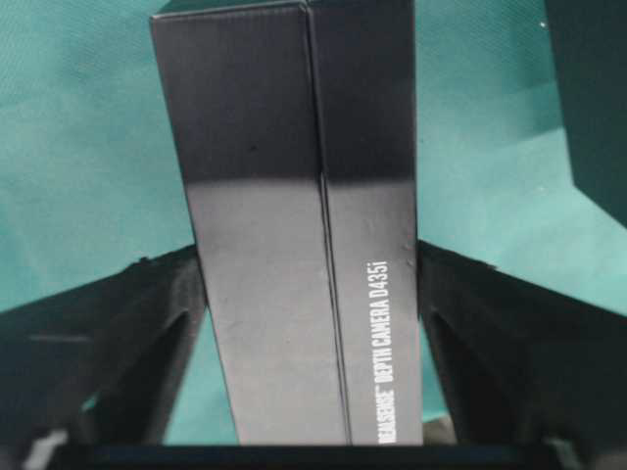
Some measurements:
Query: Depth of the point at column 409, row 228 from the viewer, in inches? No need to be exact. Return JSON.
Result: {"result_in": 6}
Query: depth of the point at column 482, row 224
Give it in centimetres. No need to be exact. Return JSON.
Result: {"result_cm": 30}
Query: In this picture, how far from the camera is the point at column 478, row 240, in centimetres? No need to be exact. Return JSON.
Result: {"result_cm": 30}
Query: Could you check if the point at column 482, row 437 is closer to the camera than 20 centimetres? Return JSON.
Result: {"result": true}
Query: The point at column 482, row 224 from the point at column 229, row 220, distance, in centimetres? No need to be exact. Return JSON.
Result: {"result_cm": 19}
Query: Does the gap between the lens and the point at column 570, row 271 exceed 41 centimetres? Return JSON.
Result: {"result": false}
